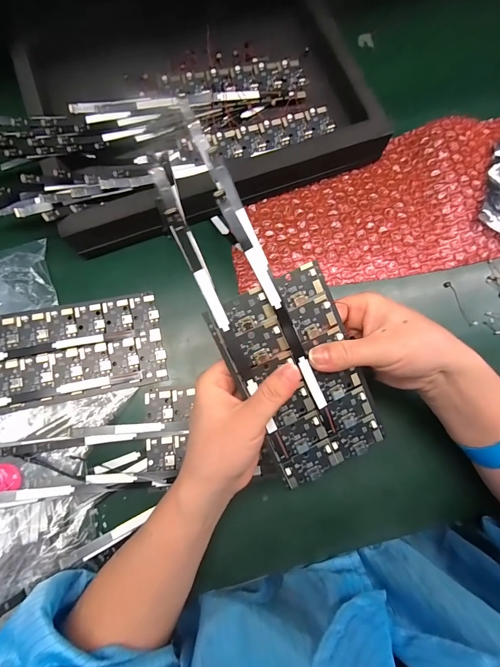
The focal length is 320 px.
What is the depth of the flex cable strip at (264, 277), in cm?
19.1
